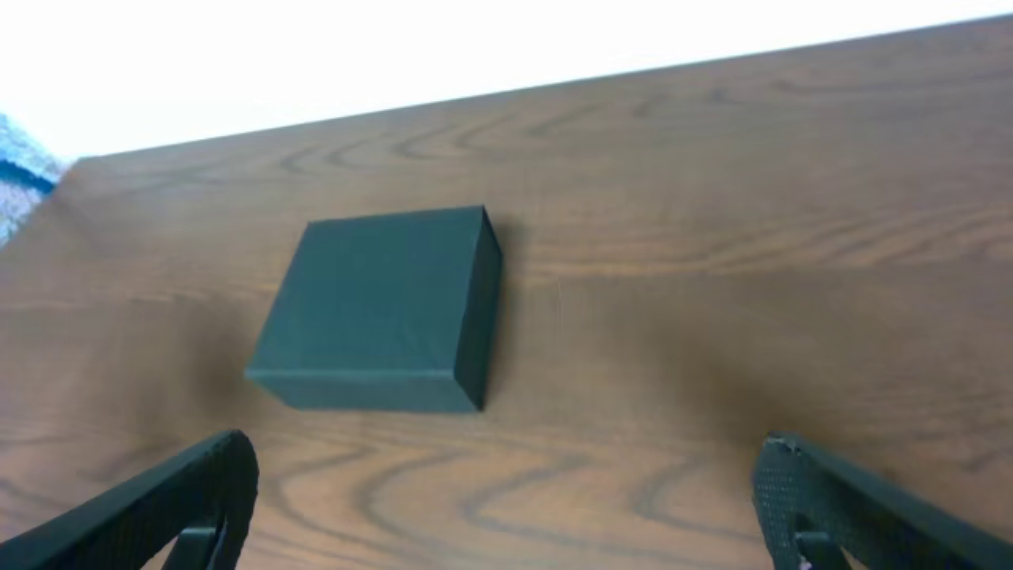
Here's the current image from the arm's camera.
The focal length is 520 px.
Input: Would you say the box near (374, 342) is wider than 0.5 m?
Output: no
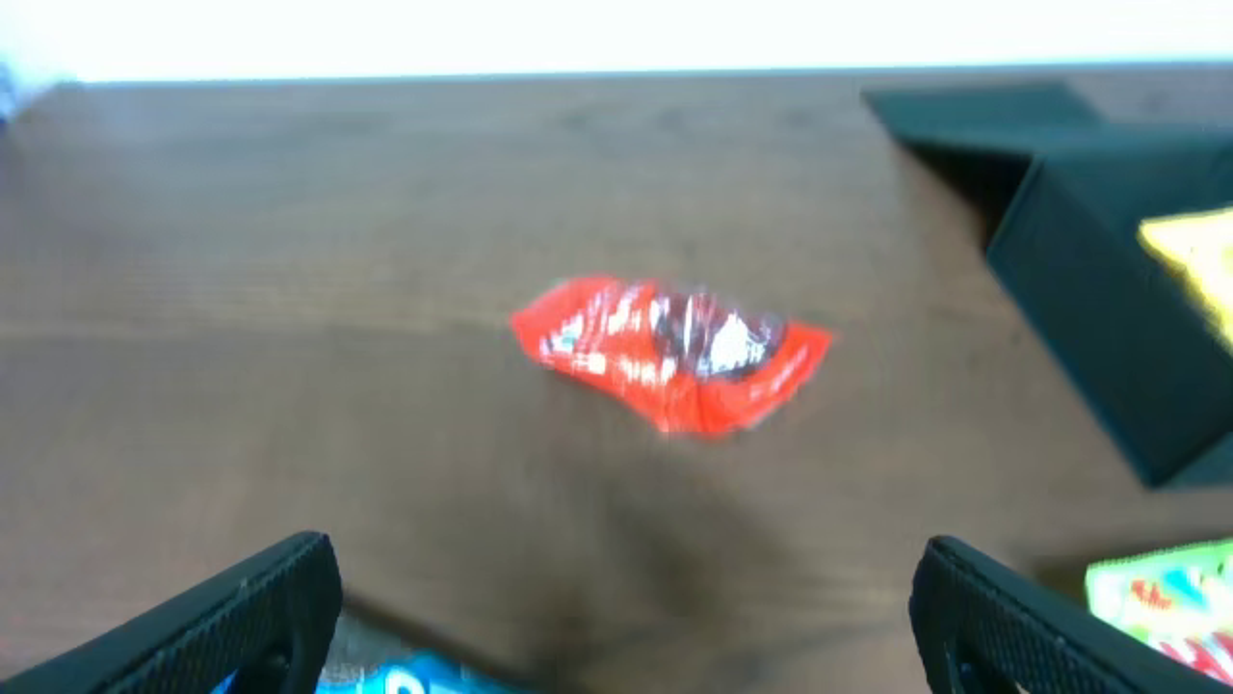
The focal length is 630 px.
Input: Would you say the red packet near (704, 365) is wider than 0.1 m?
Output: no
